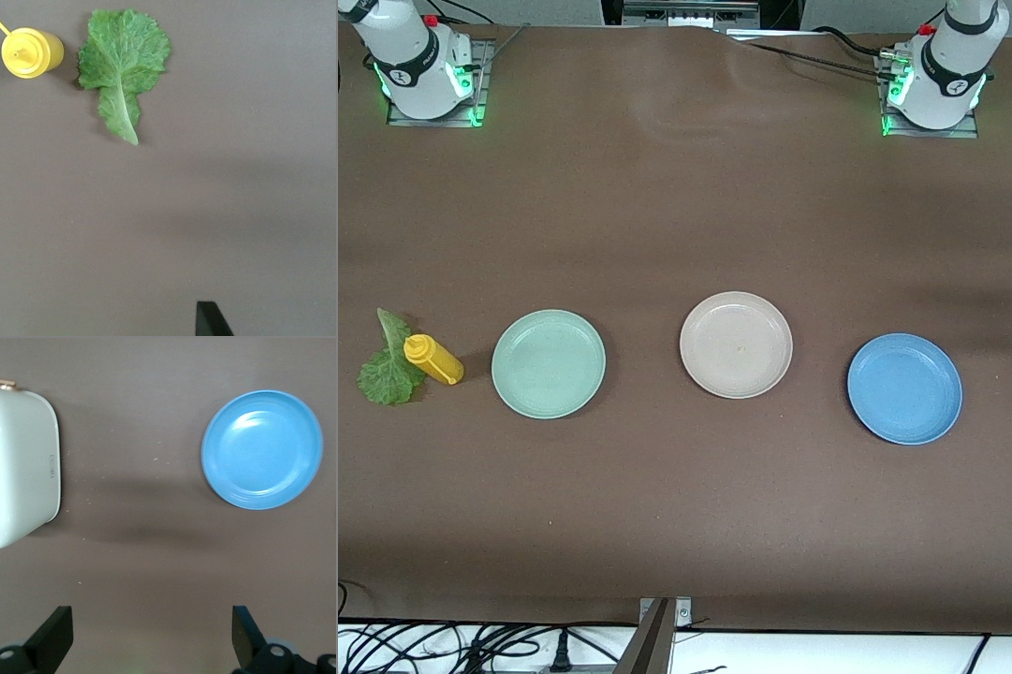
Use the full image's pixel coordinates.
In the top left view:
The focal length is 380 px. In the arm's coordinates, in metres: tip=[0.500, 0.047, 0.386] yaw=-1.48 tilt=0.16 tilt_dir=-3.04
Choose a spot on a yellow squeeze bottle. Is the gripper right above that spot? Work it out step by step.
Yellow squeeze bottle: at (33, 51)
Where the gripper would land: (101, 138)
Offset right in the image ≈ -0.060 m
Offset up in the image ≈ 0.114 m
Image right, in the arm's axes = (cos(yaw), sin(yaw)) = (cos(-1.48), sin(-1.48)) = (0.091, -0.996)
Image up, in the arm's axes = (-sin(yaw), cos(yaw)) = (0.996, 0.091)
Move = offset right × image right + offset up × image up = -0.060 × (0.091, -0.996) + 0.114 × (0.996, 0.091) = (0.108, 0.070) m
Target = tip + move = (0.500, 0.047) + (0.108, 0.070) = (0.608, 0.117) m
Length of the move = √(0.108² + 0.070²) = 0.129 m
Lined up (within 0.02 m)? 0.129 ≥ 0.02, so no
